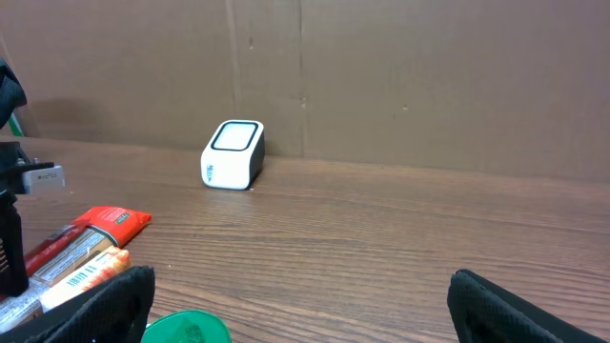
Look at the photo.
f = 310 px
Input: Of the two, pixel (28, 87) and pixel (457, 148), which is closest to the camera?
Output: Pixel (457, 148).
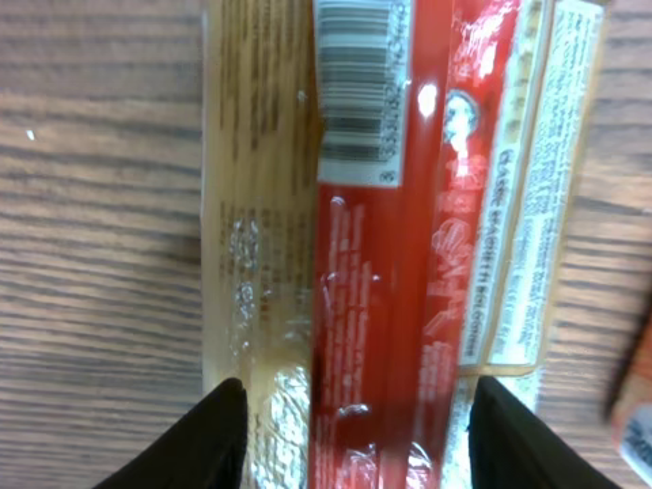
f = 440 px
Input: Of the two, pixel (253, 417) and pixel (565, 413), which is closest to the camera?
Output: Pixel (253, 417).
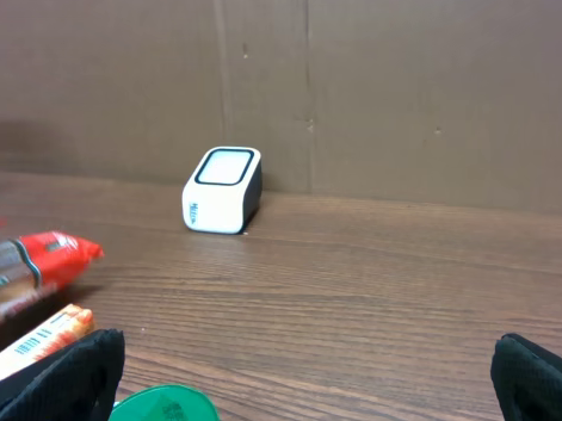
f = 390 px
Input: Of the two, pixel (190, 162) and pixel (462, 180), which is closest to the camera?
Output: Pixel (462, 180).
